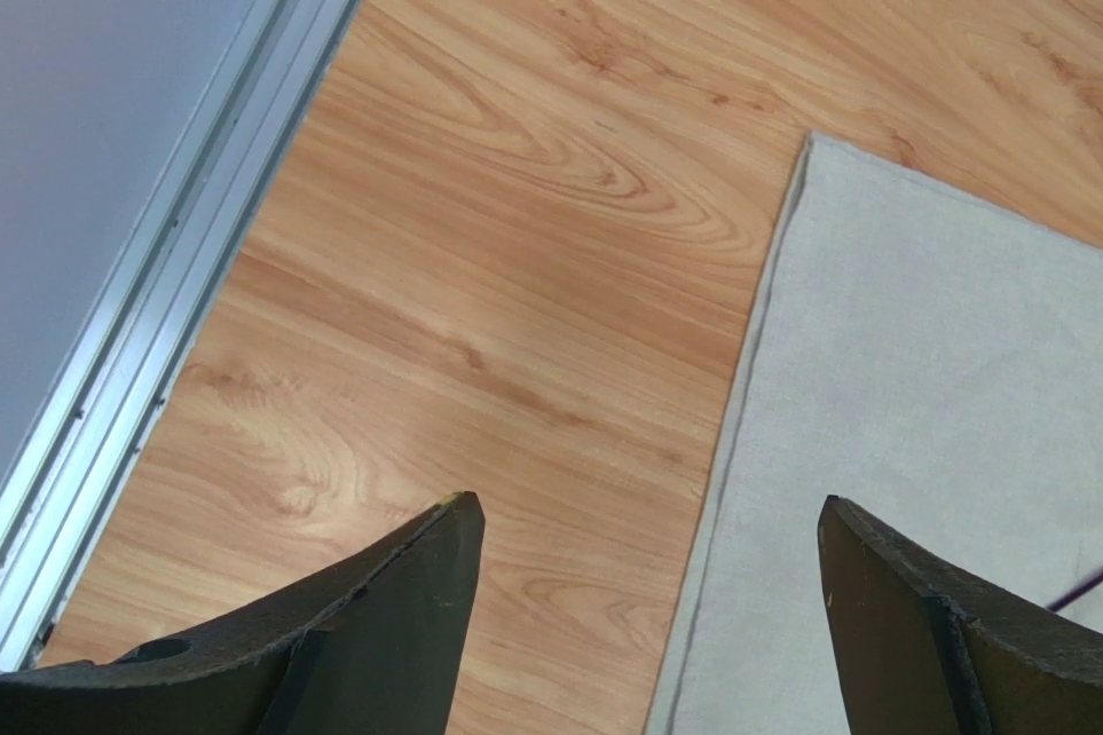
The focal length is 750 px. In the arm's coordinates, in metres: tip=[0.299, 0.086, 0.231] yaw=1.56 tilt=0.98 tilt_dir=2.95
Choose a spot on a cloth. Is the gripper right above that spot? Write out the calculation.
Cloth: pixel (1001, 387)
Spot straight below the gripper: (536, 492)
Offset right in the picture ≈ 0.269 m
Offset up in the picture ≈ 0.061 m
Picture right, in the arm's axes = (cos(yaw), sin(yaw)) = (cos(1.56), sin(1.56)) = (0.011, 1.000)
Picture up, in the arm's axes = (-sin(yaw), cos(yaw)) = (-1.000, 0.011)
Move = offset right × picture right + offset up × picture up = 0.269 × (0.011, 1.000) + 0.061 × (-1.000, 0.011) = (-0.058, 0.270) m
New position = tip + move = (0.299, 0.086) + (-0.058, 0.270) = (0.241, 0.356) m
Length of the move = √((-0.058)² + 0.270²) = 0.276 m
Lined up (within 0.02 m)? 0.276 ≥ 0.02, so no
